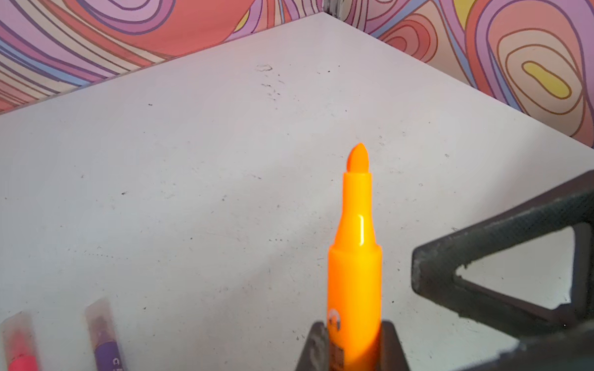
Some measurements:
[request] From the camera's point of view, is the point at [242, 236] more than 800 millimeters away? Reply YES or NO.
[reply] NO
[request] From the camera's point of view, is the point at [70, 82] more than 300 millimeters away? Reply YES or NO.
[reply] YES
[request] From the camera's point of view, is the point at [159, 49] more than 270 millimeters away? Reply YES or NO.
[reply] YES
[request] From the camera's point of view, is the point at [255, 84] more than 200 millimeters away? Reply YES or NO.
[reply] YES
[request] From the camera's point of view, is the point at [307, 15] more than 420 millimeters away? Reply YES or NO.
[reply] YES
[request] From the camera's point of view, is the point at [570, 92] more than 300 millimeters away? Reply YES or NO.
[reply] YES
